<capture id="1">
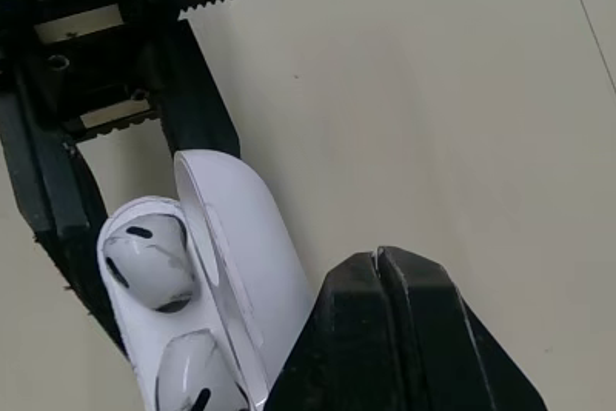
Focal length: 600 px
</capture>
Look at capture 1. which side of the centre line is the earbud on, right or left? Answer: Left.
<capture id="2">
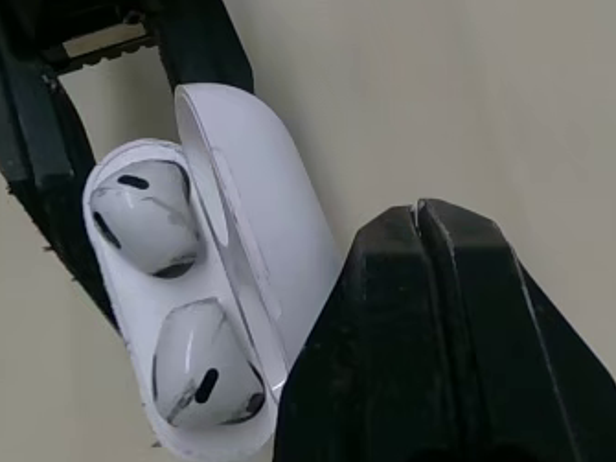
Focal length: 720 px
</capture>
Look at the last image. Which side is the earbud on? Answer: Left.
